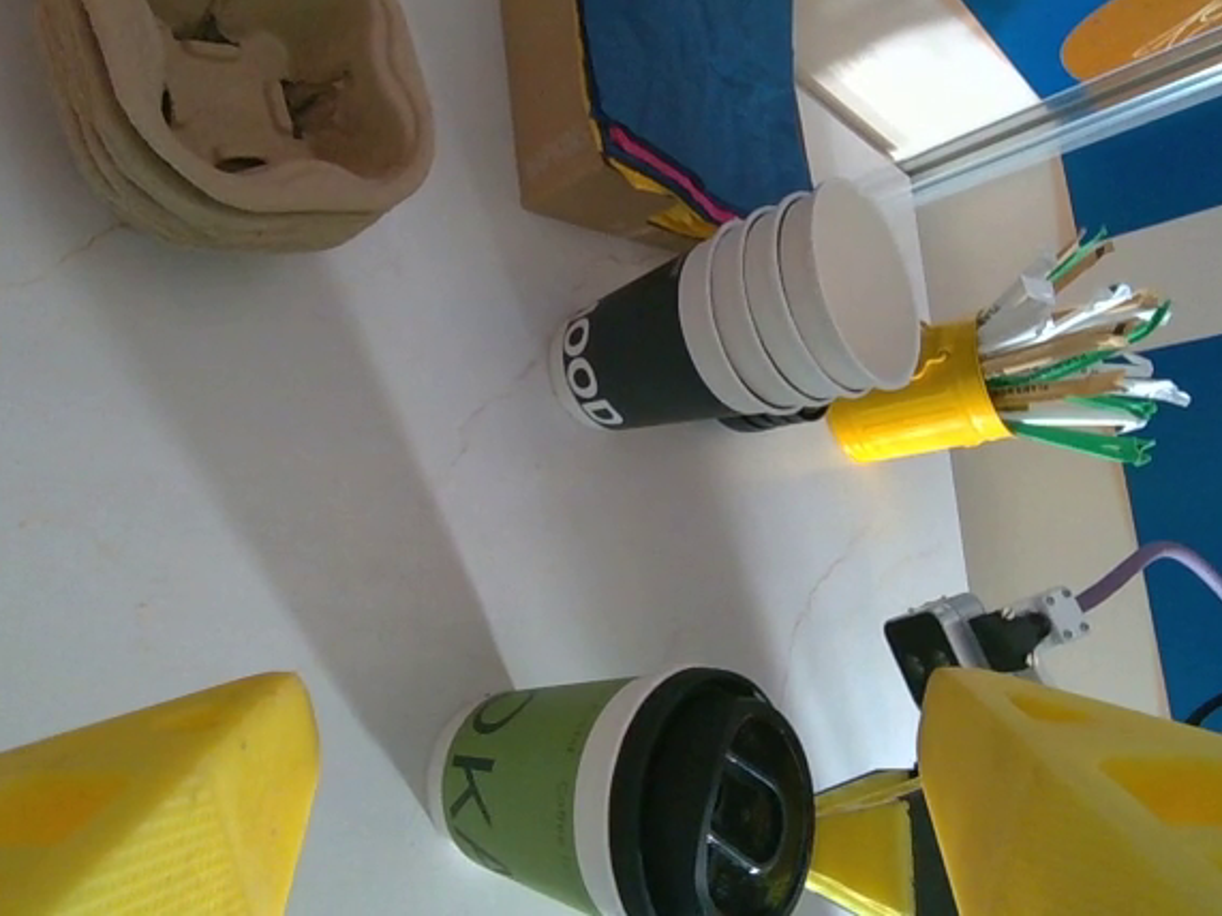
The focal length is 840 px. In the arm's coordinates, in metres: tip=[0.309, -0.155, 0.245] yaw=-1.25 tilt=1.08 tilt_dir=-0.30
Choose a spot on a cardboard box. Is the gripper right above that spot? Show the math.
Cardboard box: pixel (570, 187)
Where the gripper would land: (34, 714)
Offset right in the picture: about 0.171 m
Offset up in the picture: about 0.242 m
Picture right, in the arm's axes = (cos(yaw), sin(yaw)) = (cos(-1.25), sin(-1.25)) = (0.315, -0.949)
Picture up, in the arm's axes = (-sin(yaw), cos(yaw)) = (0.949, 0.315)
Move = offset right * picture right + offset up * picture up = 0.171 * (0.315, -0.949) + 0.242 * (0.949, 0.315) = (0.284, -0.086) m
Goal = tip + move = (0.309, -0.155) + (0.284, -0.086) = (0.593, -0.241) m
Distance to move = sqrt(0.284^2 + (-0.086)^2) = 0.297 m
Lined up (within 0.02 m)? 0.297 >= 0.02, so no
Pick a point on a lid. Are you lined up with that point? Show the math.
Lid: pixel (713, 810)
Where the gripper would land: (34, 714)
Offset right in the picture: about 0.148 m
Offset up in the picture: about -0.028 m
Picture right, in the arm's axes = (cos(yaw), sin(yaw)) = (cos(-1.25), sin(-1.25)) = (0.315, -0.949)
Picture up, in the arm's axes = (-sin(yaw), cos(yaw)) = (0.949, 0.315)
Move = offset right * picture right + offset up * picture up = 0.148 * (0.315, -0.949) + (-0.028) * (0.949, 0.315) = (0.020, -0.149) m
Goal = tip + move = (0.309, -0.155) + (0.020, -0.149) = (0.329, -0.304) m
Distance to move = sqrt(0.020^2 + (-0.149)^2) = 0.150 m
Lined up (within 0.02 m)? 0.150 >= 0.02, so no
